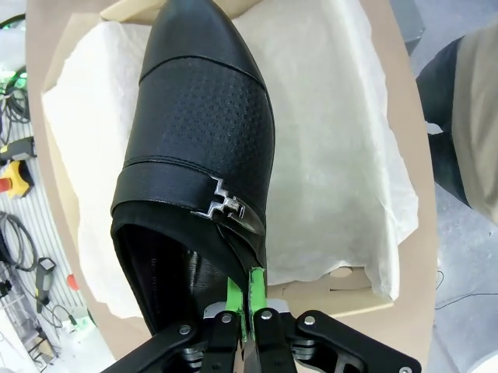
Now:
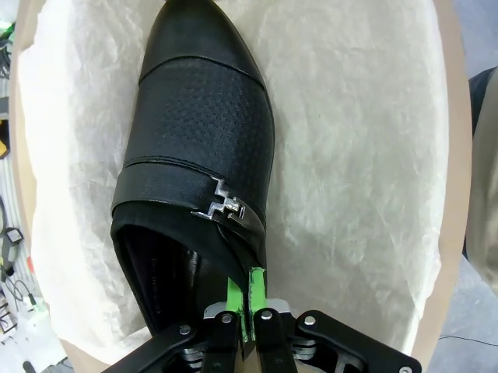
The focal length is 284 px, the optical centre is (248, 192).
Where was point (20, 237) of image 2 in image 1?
[53, 265]
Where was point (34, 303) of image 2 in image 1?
[75, 323]
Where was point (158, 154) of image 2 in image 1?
moved
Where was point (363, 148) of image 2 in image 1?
[332, 119]
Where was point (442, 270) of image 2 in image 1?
[420, 202]
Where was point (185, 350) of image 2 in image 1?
on the gripper
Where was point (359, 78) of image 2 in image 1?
[319, 69]
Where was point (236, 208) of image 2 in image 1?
moved
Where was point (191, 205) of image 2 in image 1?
moved
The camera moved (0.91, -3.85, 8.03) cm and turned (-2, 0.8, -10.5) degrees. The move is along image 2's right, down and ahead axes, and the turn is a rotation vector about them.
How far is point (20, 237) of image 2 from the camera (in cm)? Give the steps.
Match in image 1: (53, 265)
Lens distortion: too large to triangulate
Estimated depth ~ 54.7 cm
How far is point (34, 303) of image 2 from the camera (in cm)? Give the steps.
Match in image 1: (75, 323)
Lens distortion: too large to triangulate
Estimated depth ~ 52.5 cm
